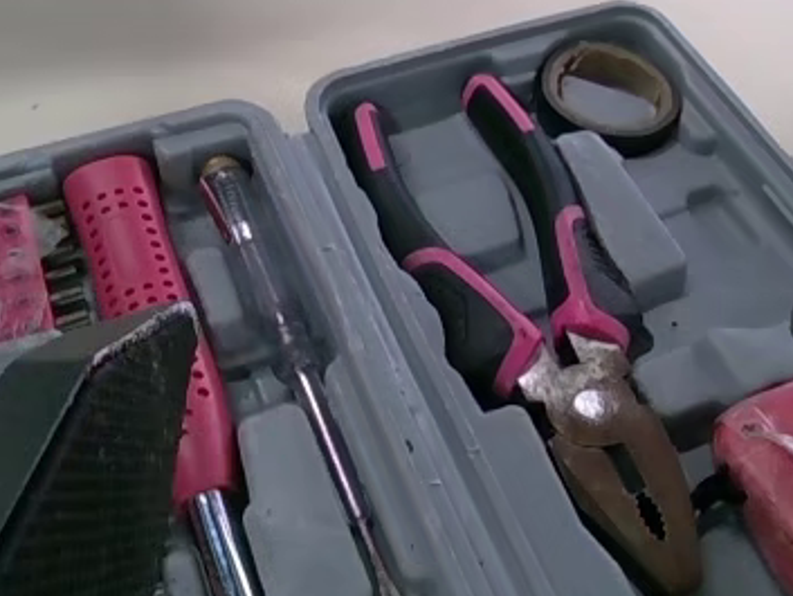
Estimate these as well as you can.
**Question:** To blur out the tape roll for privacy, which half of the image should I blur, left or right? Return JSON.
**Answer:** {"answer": "right"}

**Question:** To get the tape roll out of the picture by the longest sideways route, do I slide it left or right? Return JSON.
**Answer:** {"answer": "left"}

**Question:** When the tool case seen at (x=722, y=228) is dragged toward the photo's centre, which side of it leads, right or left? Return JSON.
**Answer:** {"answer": "left"}

